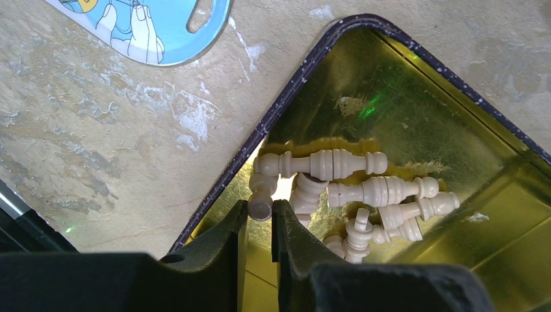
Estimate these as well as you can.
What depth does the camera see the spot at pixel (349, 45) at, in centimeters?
approx. 13.2 cm
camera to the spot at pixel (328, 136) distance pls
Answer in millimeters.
approx. 152 mm
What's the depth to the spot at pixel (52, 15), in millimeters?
approx. 143 mm
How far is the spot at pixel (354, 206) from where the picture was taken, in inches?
approx. 6.6 in
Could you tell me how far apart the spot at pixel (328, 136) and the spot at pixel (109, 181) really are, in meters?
approx. 0.146 m
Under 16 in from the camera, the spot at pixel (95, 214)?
yes
